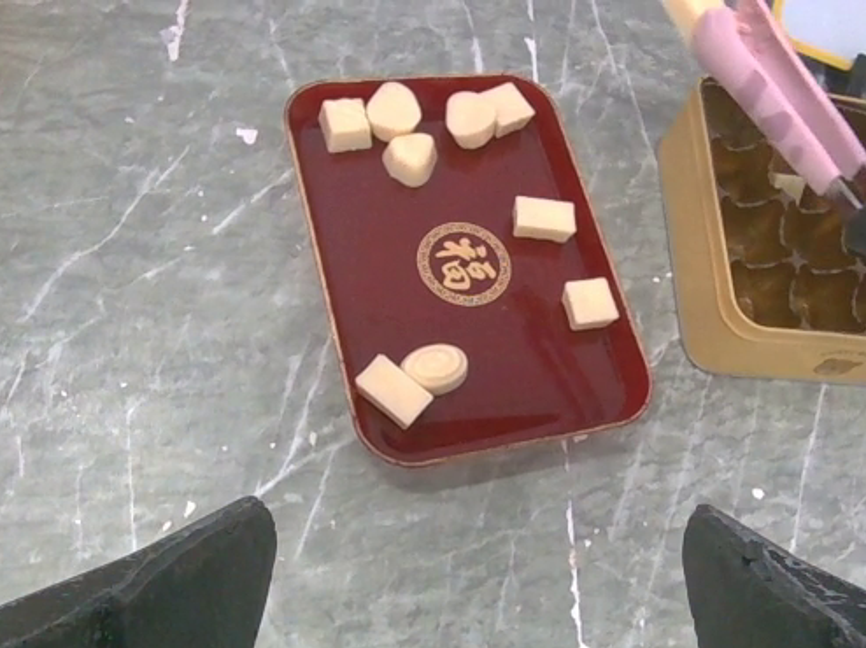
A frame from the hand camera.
Relative to the TCP, is the red tray @ <556, 384> off to the right? Return JSON.
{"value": true}
how far do I still have to push forward to be even with the red tray @ <556, 384>
In inches, please. Return JSON.
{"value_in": 8.2}
